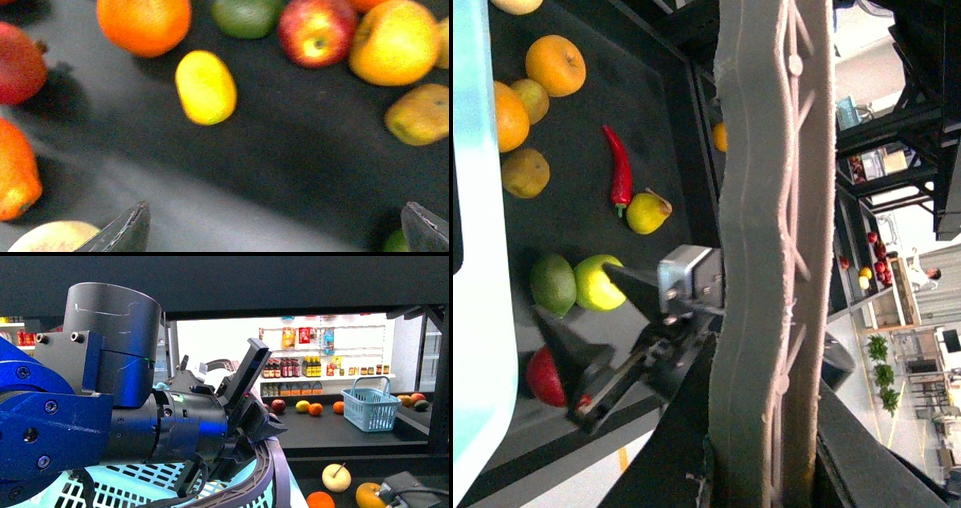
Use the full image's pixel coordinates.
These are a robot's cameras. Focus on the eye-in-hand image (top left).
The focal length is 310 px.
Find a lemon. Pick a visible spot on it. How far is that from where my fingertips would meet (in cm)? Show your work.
Where the fingertips would meet: at (272, 213), depth ≈ 10.0 cm
Lemon: at (206, 86), depth ≈ 30.1 cm
Ahead = object depth - fingertip depth = 30.1 - 10.0 = 20.1 cm
Right of the fingertips ≈ -4.9 cm
Down from the fingertips ≈ -7.9 cm
Distance = sqrt(ahead^2 + right^2 + down^2) = sqrt(20.1^2 + (-4.9)^2 + (-7.9)^2) = 22.1 cm
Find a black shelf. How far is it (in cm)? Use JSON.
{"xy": [310, 156], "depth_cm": 32.5}
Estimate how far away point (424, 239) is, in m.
0.09
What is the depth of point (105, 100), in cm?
34.9
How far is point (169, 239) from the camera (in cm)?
28.9
